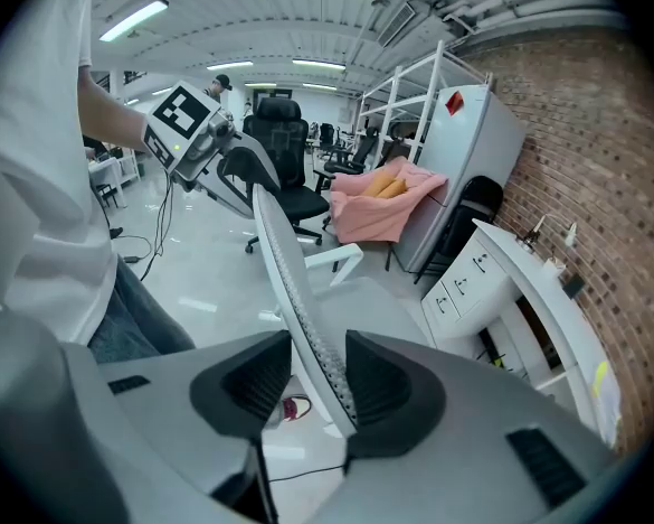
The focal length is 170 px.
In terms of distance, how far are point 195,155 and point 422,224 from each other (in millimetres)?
1411

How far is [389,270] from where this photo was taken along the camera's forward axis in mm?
1483

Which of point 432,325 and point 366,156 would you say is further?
point 366,156

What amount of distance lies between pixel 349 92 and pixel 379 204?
207.90 inches

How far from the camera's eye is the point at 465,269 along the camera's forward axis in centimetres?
86.0

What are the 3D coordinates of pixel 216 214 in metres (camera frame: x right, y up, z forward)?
(-1.249, 0.520, 1.646)

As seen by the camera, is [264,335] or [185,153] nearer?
[264,335]

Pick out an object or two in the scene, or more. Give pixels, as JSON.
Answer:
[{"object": "desk", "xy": [532, 269]}, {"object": "backrest", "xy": [287, 269]}]

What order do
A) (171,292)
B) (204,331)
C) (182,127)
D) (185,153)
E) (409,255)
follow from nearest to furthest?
(182,127) → (185,153) → (204,331) → (171,292) → (409,255)

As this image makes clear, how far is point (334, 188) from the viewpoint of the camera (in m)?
1.386

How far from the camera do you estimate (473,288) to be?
79.3cm

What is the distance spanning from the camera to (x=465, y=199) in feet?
3.030

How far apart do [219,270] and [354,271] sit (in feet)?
3.501

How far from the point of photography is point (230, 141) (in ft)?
0.584

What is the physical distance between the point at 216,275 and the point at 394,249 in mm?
1568

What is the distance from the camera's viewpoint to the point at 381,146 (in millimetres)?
1966

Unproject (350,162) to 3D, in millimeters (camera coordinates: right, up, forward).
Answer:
(329, 1339, 2067)

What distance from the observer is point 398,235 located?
1250 millimetres
